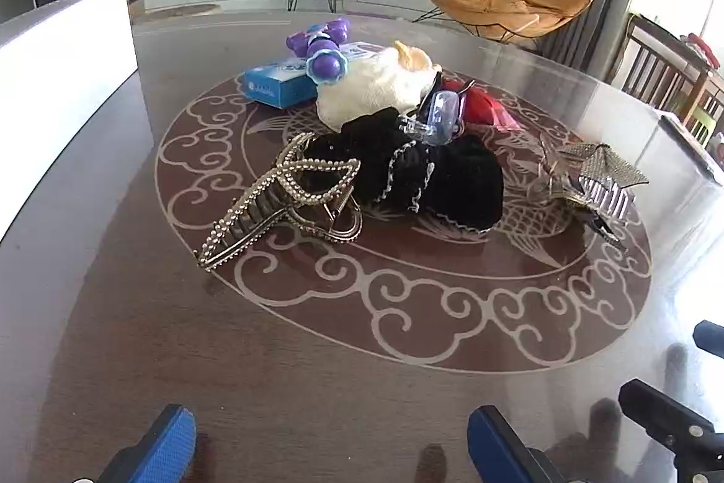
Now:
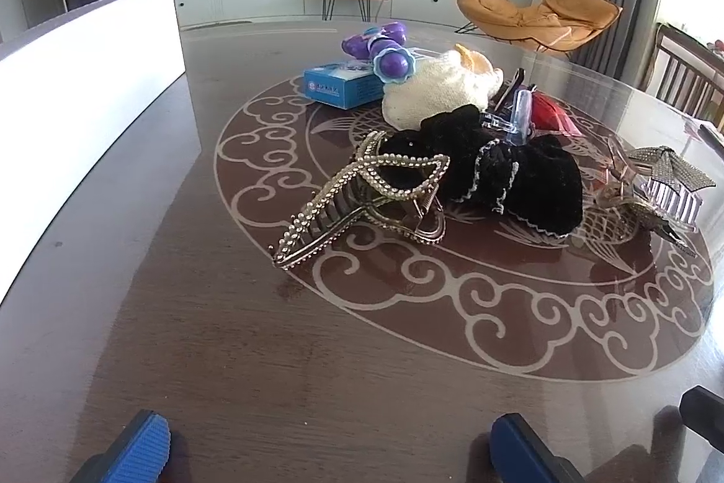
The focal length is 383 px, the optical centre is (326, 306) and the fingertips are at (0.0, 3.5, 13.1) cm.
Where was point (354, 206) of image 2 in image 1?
[278, 207]
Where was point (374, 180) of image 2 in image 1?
[289, 186]
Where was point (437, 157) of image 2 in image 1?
[350, 162]
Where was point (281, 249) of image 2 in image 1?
[204, 252]
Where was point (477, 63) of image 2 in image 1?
[416, 59]
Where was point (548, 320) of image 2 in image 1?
[457, 313]
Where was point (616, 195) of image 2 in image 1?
[545, 190]
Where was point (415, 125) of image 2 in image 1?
[339, 126]
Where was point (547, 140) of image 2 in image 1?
[468, 139]
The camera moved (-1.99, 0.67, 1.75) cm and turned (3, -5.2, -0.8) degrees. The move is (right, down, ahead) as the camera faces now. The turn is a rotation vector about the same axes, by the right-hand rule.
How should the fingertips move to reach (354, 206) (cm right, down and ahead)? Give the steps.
In image 1: (278, 207)
Lens distortion: too large to triangulate
Depth ~ 16.8 cm
Right of the camera = (x - centre x) * depth / focal length = (354 - 326) * 16.8 / 383 = 1.2 cm
Down from the camera = (y - centre y) * depth / focal length = (206 - 306) * 16.8 / 383 = -4.4 cm
Offset = (right, down, depth) - fingertips = (1.2, -4.4, 16.8) - (0.0, 3.5, 13.1) = (1.2, -7.9, 3.7) cm
Between the fingers? no
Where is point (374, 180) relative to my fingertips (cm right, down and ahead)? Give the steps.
In image 1: (289, 186)
Lens distortion: too large to triangulate
Depth ~ 14.8 cm
Right of the camera ~ 1.9 cm
Down from the camera ~ -5.1 cm
Offset = (right, down, depth) - fingertips = (1.9, -5.1, 14.8) - (0.0, 3.5, 13.1) = (1.9, -8.6, 1.7) cm
Between the fingers? no
